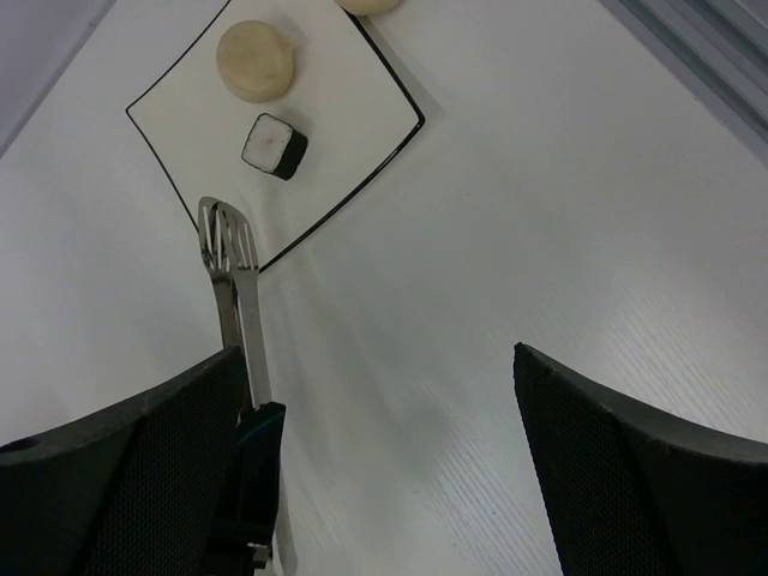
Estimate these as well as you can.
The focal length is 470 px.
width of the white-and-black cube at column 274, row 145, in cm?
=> Just about 4.6 cm.
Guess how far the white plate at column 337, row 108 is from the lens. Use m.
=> It's about 0.370 m away.
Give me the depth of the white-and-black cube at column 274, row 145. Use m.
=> Estimated at 0.365 m.
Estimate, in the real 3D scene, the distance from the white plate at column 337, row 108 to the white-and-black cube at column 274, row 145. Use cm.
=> approx 5.8 cm
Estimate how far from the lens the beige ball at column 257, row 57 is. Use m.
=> Around 0.358 m.
